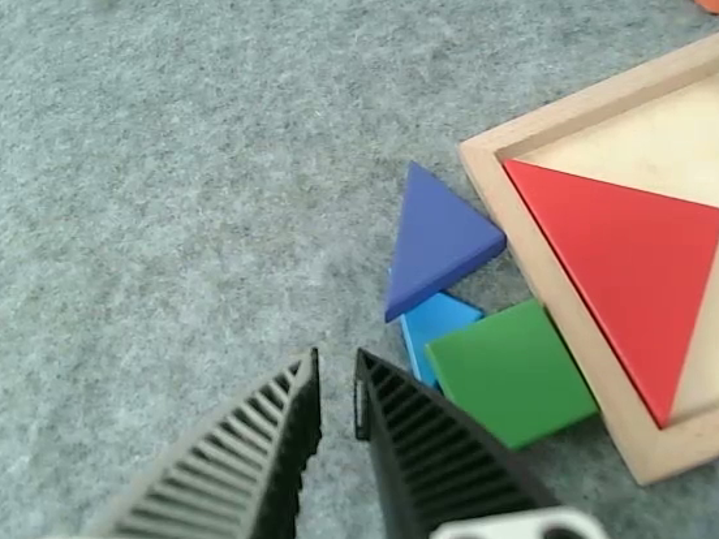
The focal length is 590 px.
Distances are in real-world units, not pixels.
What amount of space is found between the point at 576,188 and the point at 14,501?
209mm

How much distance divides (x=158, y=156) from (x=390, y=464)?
0.665 feet

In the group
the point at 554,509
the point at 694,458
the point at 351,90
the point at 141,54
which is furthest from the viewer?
the point at 141,54

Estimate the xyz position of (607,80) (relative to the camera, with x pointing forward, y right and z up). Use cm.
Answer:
(20.9, 8.9, 6.8)

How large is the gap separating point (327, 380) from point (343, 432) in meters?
0.018

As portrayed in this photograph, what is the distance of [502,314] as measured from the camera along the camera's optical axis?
168 millimetres

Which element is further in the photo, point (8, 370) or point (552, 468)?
point (8, 370)

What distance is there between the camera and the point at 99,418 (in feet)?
0.661

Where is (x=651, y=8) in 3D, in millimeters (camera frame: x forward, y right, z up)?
(227, 114, 102)

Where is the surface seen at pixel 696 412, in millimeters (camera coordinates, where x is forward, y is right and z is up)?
(153, 89, -38)

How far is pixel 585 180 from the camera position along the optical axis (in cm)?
19.2

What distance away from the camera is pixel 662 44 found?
0.217 metres

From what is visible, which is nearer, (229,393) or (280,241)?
(229,393)

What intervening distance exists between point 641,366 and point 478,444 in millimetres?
85

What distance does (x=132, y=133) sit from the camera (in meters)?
0.270

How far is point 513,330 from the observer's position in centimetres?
16.6

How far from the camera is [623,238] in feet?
0.587

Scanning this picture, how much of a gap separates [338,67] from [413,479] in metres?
0.206

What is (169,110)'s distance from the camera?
271 mm

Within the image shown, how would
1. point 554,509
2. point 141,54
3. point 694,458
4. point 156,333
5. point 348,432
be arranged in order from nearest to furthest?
1. point 554,509
2. point 694,458
3. point 348,432
4. point 156,333
5. point 141,54

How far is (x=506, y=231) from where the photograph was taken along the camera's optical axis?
19.1 centimetres

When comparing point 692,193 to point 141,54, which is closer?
point 692,193
